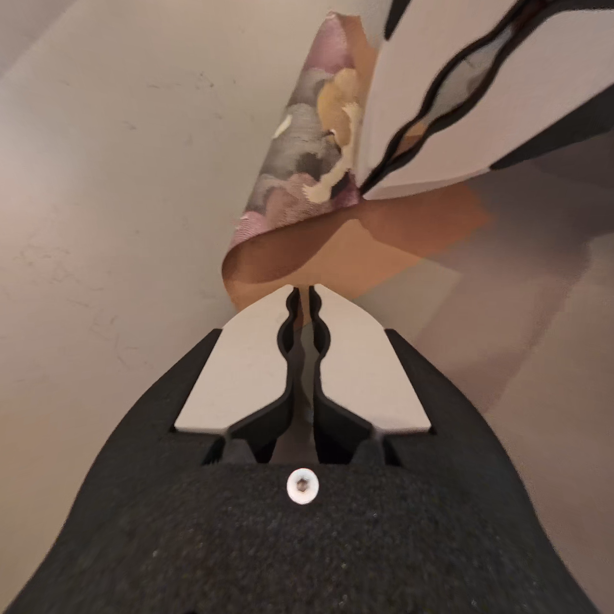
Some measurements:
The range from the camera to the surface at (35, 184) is 15.7 cm.
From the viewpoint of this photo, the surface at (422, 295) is 14.6 cm away.
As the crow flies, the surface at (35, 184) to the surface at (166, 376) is 17.6 cm.
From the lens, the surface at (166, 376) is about 7.6 cm away.
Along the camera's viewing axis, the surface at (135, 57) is 16.8 cm out.
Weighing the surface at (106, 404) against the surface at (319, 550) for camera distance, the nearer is the surface at (319, 550).
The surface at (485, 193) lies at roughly 15.3 cm from the camera.
